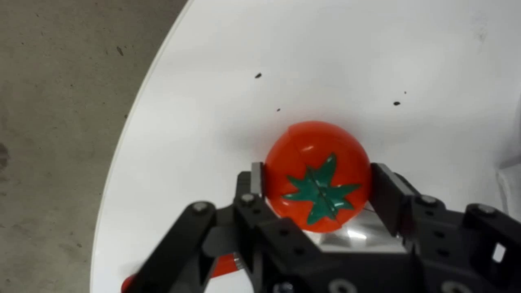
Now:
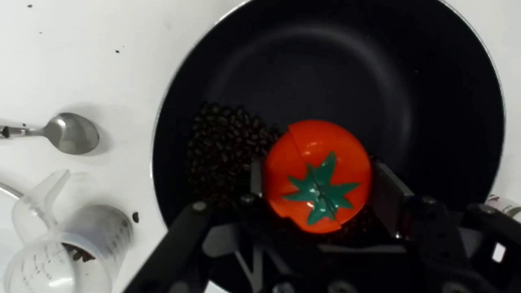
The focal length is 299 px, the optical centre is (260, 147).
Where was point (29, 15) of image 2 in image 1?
[260, 88]
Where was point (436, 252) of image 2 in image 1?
on the gripper
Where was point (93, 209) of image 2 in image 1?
out of view
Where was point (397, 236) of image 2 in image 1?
on the gripper
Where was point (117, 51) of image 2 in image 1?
[396, 103]
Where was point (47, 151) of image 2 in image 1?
hidden
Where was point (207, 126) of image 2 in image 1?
out of view
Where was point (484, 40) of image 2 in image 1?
out of view
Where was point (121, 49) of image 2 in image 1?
[399, 96]
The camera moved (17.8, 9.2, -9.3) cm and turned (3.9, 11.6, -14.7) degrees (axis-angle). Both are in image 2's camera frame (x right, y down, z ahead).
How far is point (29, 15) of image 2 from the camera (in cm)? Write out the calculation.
In image 1: (260, 88)
Lens distortion: small
Corrected for the turn = (260, 88) rotated by (-3.9, -11.6, 14.7) degrees = (212, 102)
Disparity in x = 212 - 29 = 183 px
Pixels from centre = 212 - 260 = -48 px
Depth = (focal length * move right - pixels from centre * move ahead) / disparity = (299 * 17.8 - (-48) * (-9.3)) / 183 = (5322.2 - 446.4) / 183 = 4875.8 / 183 = 26.6 cm
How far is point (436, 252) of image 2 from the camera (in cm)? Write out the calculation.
In image 1: it moves with the camera, so can't triangulate
Depth by eye ≈ 8.8 cm
